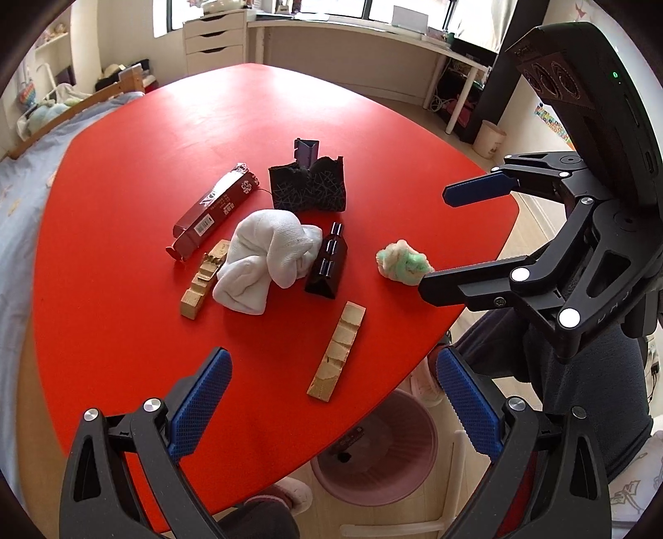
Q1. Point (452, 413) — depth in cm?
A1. 55.8

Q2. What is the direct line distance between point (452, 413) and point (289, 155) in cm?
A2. 67.9

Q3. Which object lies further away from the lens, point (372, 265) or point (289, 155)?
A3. point (289, 155)

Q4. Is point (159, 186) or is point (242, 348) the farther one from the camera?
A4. point (159, 186)

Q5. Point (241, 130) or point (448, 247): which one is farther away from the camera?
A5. point (241, 130)

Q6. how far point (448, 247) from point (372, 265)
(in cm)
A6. 7.1

